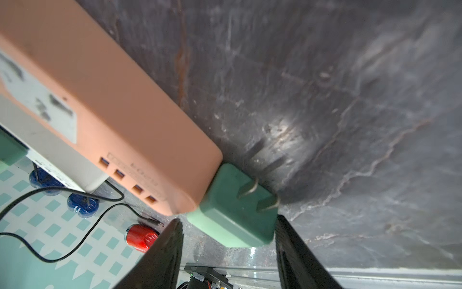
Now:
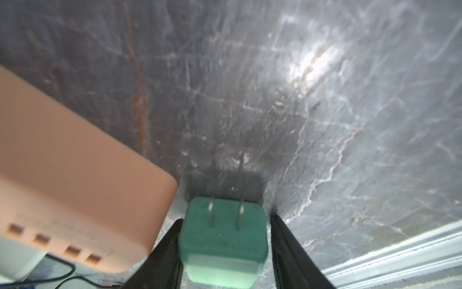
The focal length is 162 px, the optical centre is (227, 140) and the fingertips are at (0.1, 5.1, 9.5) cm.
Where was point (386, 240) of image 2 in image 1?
[428, 261]
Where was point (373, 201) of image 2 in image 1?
[423, 213]
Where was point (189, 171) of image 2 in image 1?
[219, 135]
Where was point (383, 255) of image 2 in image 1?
[419, 277]
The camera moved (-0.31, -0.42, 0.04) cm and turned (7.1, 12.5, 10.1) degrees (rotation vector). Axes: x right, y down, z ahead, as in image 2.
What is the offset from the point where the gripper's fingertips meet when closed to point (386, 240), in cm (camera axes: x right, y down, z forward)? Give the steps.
Same point in image 1: (428, 261)
Lens distortion: small
Corrected for the turn = (428, 261) rotated by (-7.1, -12.5, -10.1) degrees = (383, 233)
Parallax in y = 233 - 240 = -7 px, too small to triangulate
Estimated depth ~ 10.0 cm
Right of the camera ~ 9.9 cm
Down from the camera ~ 5.8 cm
Offset = (right, down, depth) - fingertips = (9.9, 5.8, 10.0) - (0.1, 5.1, 9.5) = (9.8, 0.7, 0.5) cm
If I closed now, would that point be between the fingertips? no
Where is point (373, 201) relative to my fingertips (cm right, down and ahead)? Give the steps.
Same point in image 1: (423, 213)
Lens distortion: small
Corrected for the turn = (423, 213) rotated by (-7.1, -12.5, -10.1) degrees = (368, 193)
Parallax in y = 193 - 201 = -8 px, too small to triangulate
Estimated depth ~ 8.3 cm
Right of the camera = (x - centre x) * depth / focal length = (373 - 227) * 8.3 / 162 = 7.5 cm
Down from the camera = (y - centre y) * depth / focal length = (201 - 140) * 8.3 / 162 = 3.1 cm
Offset = (right, down, depth) - fingertips = (7.5, 3.1, 8.3) - (0.1, 5.1, 9.5) = (7.4, -2.0, -1.2) cm
If I closed now, would that point be between the fingertips? no
